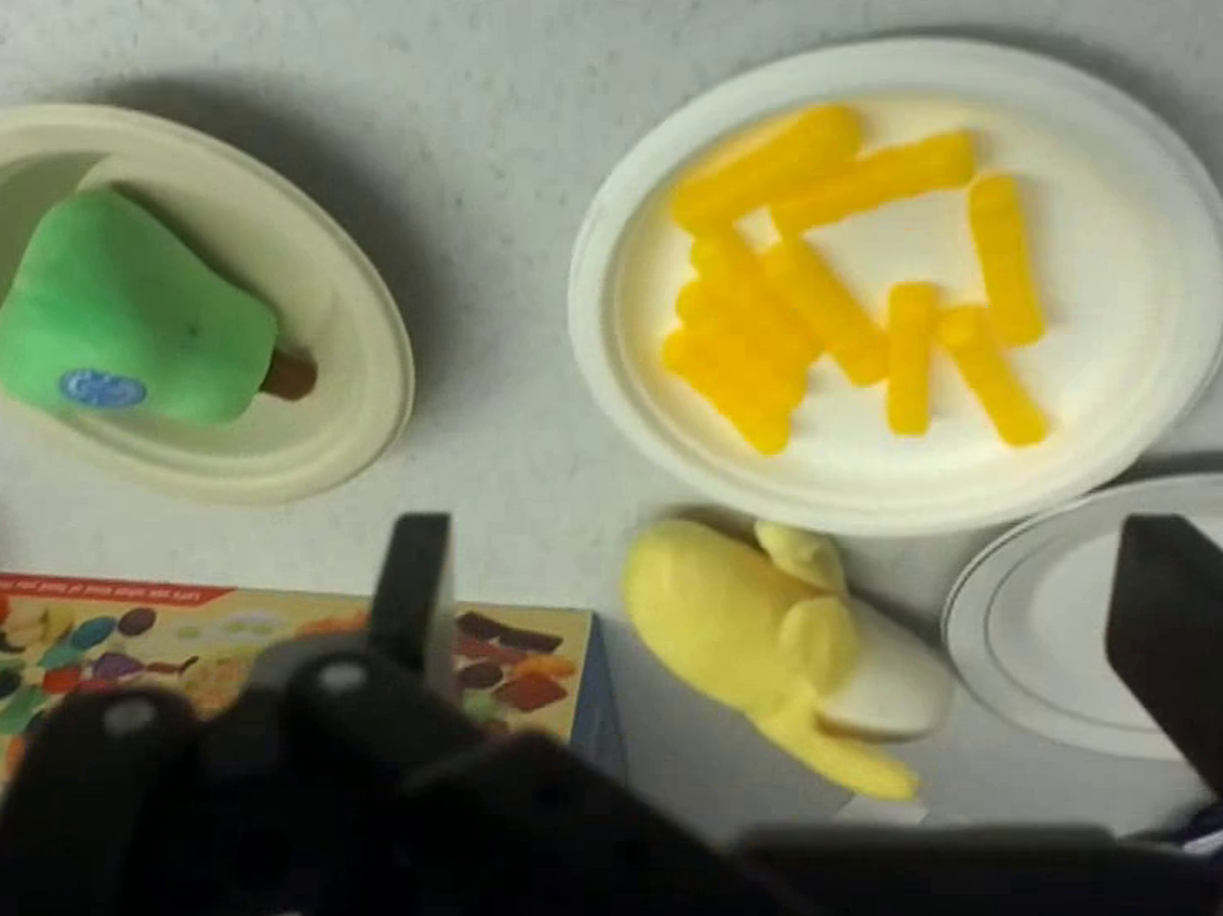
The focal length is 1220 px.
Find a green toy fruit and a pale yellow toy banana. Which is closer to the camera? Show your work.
Green toy fruit: at (134, 318), depth ≈ 35.1 cm
Pale yellow toy banana: at (717, 612), depth ≈ 40.7 cm
Comparison: 35.1 < 40.7
Closer: green toy fruit
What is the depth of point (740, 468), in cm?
39.9
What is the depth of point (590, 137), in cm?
33.8
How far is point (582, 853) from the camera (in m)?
0.086
